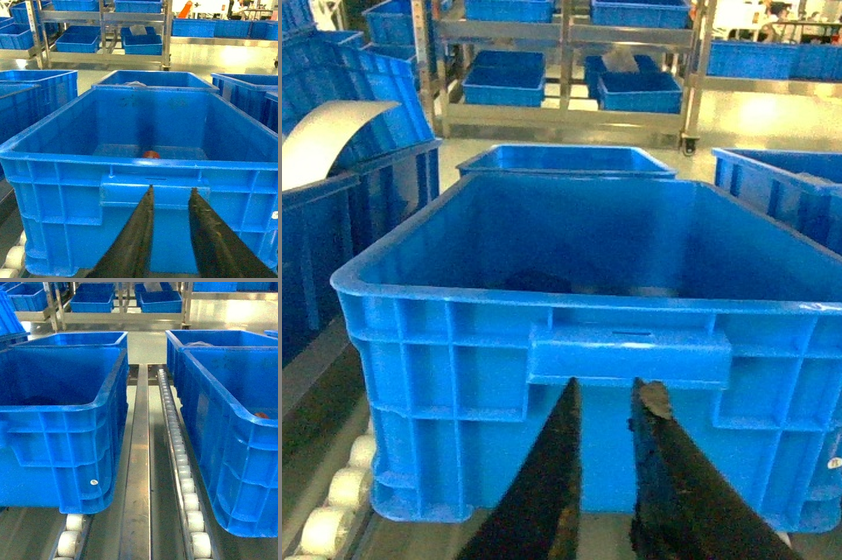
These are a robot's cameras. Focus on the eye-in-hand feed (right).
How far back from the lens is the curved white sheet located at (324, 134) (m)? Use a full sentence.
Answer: In this image, the depth of the curved white sheet located at (324, 134) is roughly 0.564 m.
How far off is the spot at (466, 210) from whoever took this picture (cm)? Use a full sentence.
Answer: Measured from the camera, the spot at (466, 210) is 55.6 cm away.
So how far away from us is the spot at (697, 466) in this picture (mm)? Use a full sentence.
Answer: In this image, the depth of the spot at (697, 466) is roughly 71 mm.
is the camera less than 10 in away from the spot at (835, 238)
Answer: no
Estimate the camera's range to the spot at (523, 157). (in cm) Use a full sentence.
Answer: Measured from the camera, the spot at (523, 157) is 105.1 cm away.
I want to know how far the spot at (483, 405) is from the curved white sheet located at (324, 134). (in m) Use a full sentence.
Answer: Measured in 3D, the distance from the spot at (483, 405) to the curved white sheet located at (324, 134) is 0.453 m.
